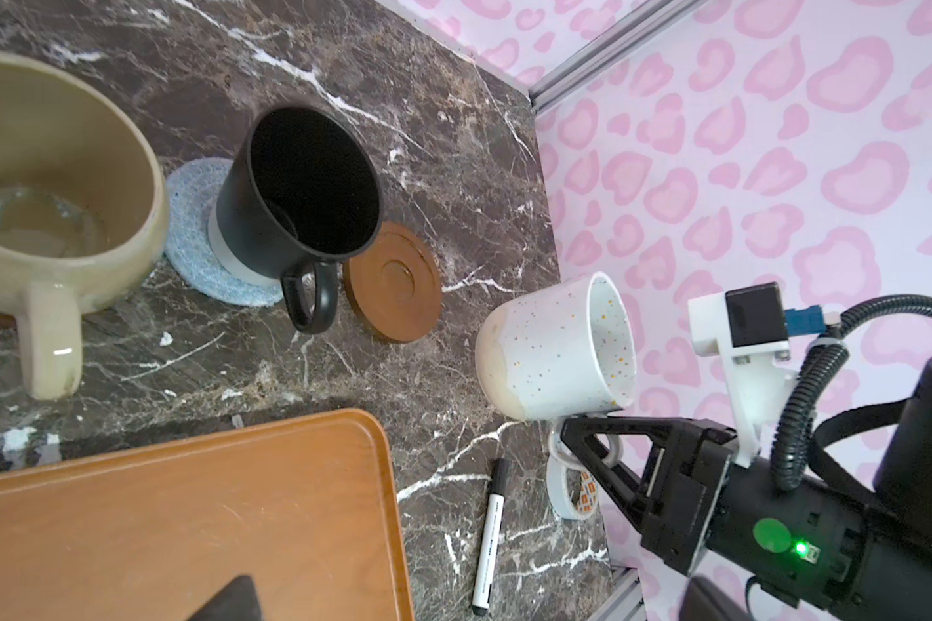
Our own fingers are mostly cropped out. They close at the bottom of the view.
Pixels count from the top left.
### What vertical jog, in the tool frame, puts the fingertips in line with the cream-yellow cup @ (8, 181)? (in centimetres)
up 6

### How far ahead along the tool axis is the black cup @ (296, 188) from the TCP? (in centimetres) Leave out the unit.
28

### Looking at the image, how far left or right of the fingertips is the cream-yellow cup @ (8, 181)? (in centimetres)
left 24

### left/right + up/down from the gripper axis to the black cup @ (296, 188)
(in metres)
left 0.12 / up 0.04

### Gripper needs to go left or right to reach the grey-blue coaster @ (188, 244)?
left

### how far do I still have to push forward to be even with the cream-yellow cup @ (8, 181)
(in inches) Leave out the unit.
7

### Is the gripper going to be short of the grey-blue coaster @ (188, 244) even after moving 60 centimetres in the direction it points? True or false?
false

